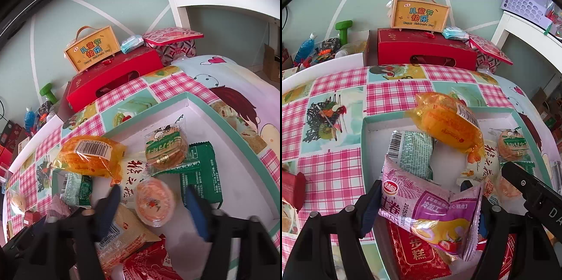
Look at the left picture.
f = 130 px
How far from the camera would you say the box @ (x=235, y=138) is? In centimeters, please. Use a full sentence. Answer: From the lens, the box @ (x=235, y=138) is about 13.1 centimeters away.
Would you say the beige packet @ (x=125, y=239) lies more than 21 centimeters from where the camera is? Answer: nope
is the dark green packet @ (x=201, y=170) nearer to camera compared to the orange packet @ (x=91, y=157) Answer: yep
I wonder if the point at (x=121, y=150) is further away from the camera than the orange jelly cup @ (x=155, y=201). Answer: yep
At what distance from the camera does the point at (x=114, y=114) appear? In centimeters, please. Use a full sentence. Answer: The point at (x=114, y=114) has a depth from the camera of 27.1 centimeters.
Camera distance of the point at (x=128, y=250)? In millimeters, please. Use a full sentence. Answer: The point at (x=128, y=250) lies at roughly 99 millimeters from the camera.
